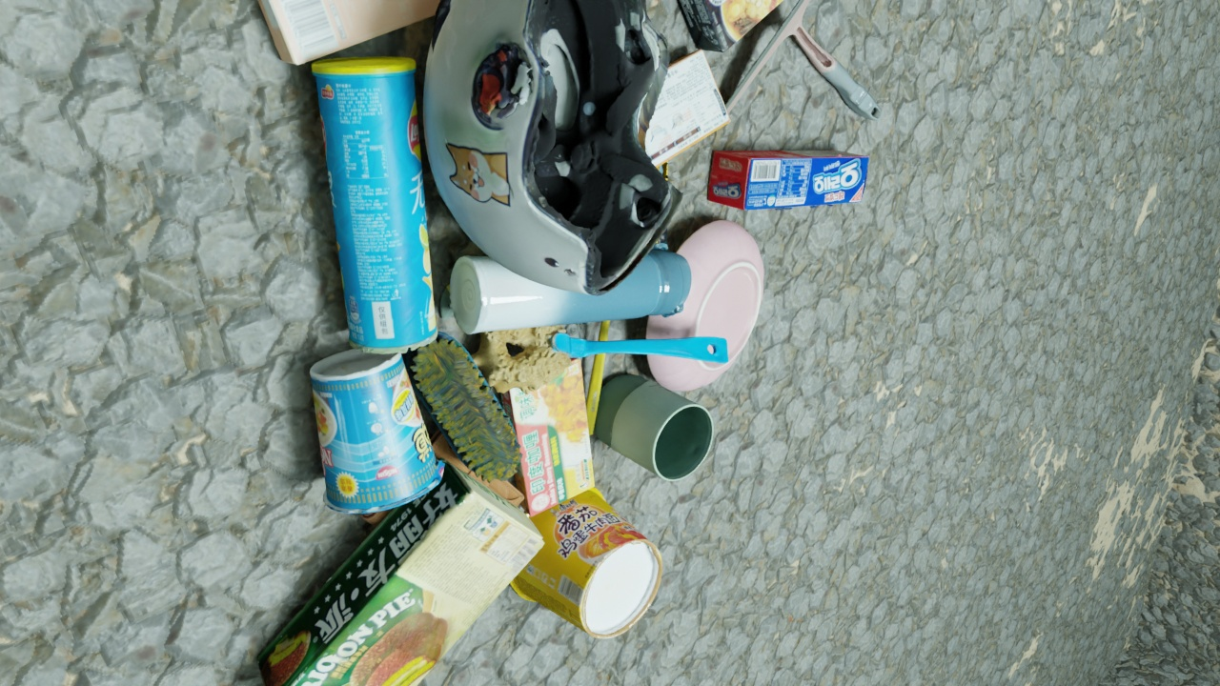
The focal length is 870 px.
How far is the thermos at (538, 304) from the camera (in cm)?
76.5
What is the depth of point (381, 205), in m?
0.62
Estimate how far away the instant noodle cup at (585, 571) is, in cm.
89.8
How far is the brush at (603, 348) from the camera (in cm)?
80.5
